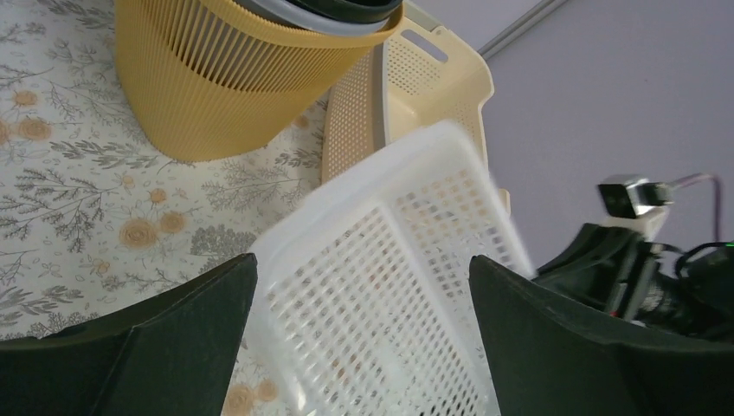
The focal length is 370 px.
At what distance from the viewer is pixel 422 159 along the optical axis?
0.33 meters

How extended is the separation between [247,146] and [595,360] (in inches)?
20.99

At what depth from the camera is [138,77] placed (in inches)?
16.34

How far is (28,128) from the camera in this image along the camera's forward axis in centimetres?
41.4

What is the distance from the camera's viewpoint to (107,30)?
499mm

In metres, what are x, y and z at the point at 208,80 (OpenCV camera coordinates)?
(-0.151, -0.124, 0.347)

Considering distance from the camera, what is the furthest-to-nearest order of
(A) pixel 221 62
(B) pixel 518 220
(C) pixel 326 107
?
(B) pixel 518 220
(C) pixel 326 107
(A) pixel 221 62

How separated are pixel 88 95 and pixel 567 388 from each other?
0.58m

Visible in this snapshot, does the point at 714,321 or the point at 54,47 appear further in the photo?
the point at 54,47

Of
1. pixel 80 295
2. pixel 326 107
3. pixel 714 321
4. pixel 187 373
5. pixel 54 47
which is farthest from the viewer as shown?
pixel 326 107

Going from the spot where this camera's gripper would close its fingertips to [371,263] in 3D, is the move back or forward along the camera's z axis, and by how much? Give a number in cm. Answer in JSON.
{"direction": "forward", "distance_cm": 20.0}

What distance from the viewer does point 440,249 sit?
0.37 m

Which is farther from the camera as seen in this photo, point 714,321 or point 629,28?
point 629,28

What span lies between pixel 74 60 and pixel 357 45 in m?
0.38

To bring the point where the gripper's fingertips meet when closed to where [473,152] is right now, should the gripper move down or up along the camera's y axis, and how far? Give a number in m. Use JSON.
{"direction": "up", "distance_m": 0.072}

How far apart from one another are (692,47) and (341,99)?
24.83 inches

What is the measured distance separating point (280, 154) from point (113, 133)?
0.750 feet

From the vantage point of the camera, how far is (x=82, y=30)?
1.573 feet

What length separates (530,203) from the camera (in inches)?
34.97

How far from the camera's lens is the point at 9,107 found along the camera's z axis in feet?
1.35

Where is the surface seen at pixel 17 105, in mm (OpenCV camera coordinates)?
(-396, -120, 415)

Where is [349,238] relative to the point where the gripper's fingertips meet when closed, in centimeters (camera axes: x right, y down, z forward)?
(-1.6, 0.5, 18.6)

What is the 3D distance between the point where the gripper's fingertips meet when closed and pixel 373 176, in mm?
111

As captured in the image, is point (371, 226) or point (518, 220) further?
point (518, 220)

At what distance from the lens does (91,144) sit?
1.465 feet

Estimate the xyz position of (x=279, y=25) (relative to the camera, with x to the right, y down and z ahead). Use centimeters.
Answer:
(-7.1, -14.7, 29.1)
